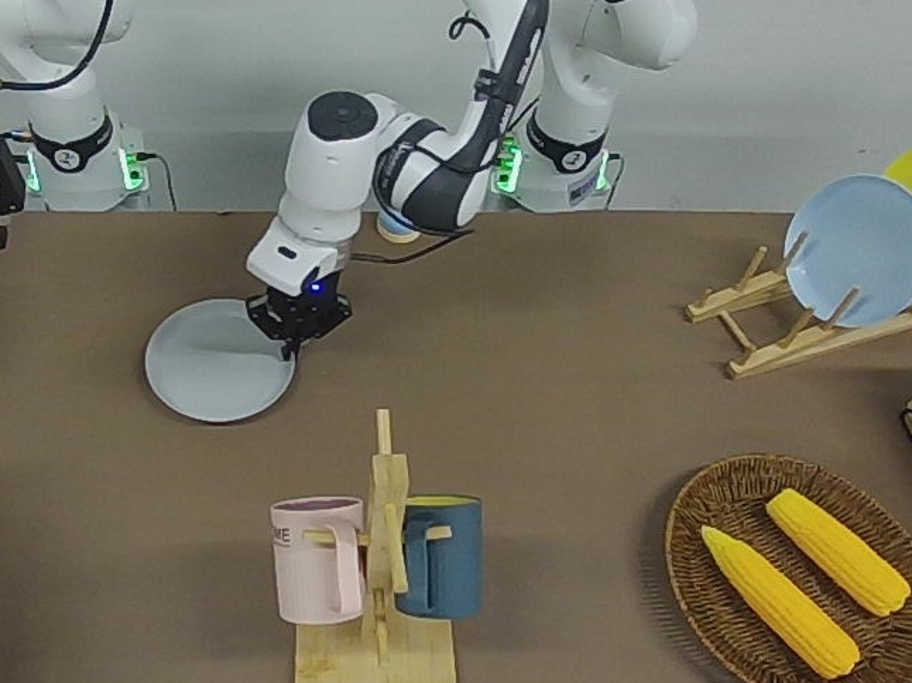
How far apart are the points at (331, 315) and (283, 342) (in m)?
0.070
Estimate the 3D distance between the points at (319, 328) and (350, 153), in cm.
28.0
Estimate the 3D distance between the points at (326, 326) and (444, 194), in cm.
25.3
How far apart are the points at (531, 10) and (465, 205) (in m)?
0.194
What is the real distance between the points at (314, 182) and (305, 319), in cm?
22.0
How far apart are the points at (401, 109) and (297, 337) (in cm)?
30.3
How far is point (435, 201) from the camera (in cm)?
87.3
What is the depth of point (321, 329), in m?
1.058
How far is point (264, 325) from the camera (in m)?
1.029
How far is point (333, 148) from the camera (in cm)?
82.2
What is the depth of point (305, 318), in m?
1.027
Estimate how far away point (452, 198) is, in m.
0.873
